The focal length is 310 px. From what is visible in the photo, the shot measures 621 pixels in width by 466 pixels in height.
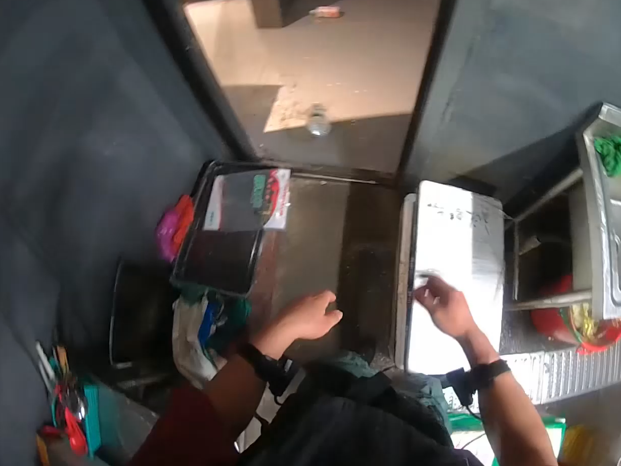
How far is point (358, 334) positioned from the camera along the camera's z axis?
4.350ft

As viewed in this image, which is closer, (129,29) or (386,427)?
(386,427)

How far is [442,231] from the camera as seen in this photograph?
1.05 metres

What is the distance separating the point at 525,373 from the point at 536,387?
0.396ft

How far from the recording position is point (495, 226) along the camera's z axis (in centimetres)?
108.3

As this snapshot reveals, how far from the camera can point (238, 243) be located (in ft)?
4.29

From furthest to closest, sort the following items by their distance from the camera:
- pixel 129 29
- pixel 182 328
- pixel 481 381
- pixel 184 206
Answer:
pixel 184 206 > pixel 182 328 > pixel 129 29 > pixel 481 381

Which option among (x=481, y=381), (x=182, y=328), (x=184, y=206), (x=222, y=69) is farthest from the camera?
(x=222, y=69)

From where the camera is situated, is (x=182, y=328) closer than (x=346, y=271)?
Yes

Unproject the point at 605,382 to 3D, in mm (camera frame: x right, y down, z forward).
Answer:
(1613, 948, 1021)

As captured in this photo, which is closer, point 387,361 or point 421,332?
point 421,332

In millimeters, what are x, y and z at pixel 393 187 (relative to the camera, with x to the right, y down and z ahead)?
(405, -226, 1482)

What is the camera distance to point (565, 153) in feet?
2.71

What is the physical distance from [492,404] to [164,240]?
1299mm

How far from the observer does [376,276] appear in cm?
140.6

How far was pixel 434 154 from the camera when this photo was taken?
106.2 cm

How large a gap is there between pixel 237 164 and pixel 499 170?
1173mm

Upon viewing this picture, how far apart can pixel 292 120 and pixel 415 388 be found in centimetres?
164.0

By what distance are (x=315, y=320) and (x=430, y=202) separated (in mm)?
753

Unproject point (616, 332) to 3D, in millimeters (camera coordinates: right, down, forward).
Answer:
(1324, 506, 827)

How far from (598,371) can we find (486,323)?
1064mm

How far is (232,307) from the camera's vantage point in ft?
4.30

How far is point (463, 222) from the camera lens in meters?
1.07
